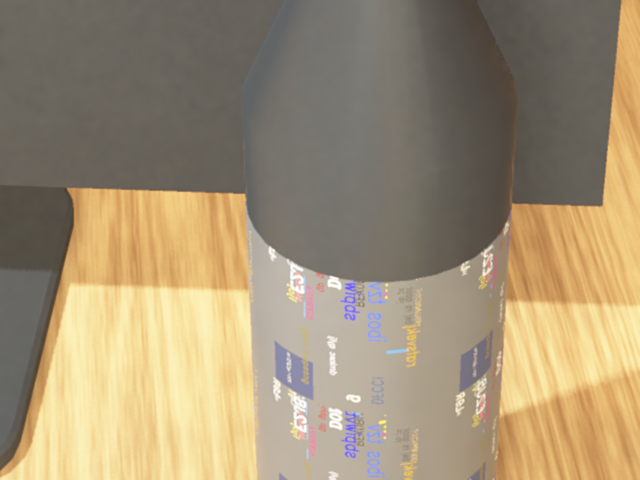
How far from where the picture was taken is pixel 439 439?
2.109 feet

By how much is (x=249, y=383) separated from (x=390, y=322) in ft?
0.609

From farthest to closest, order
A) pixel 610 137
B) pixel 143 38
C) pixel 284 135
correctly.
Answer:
pixel 610 137
pixel 143 38
pixel 284 135

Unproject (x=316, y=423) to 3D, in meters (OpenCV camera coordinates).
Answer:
(-0.001, 0.053, 0.639)

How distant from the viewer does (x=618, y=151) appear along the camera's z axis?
34.93 inches

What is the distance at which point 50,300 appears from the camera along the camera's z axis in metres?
0.809

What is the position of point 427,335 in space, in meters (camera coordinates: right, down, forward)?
(0.030, 0.027, 0.614)

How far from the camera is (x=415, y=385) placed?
0.625 m

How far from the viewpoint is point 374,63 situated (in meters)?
0.566

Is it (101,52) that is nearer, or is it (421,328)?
(421,328)

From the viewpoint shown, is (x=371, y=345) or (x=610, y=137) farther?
(x=610, y=137)

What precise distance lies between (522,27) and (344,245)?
144mm

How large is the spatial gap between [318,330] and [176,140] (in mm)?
148

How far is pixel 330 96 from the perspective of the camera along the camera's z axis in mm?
572

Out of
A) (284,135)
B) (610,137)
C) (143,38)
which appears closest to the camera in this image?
(284,135)

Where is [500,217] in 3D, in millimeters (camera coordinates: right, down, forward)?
(50, -6, 609)

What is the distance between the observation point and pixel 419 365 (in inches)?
24.41

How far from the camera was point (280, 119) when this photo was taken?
58.3 cm

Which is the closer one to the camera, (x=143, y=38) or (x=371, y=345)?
(x=371, y=345)

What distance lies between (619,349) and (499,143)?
0.741ft

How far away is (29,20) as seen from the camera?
0.715 m

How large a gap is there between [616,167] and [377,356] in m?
0.289
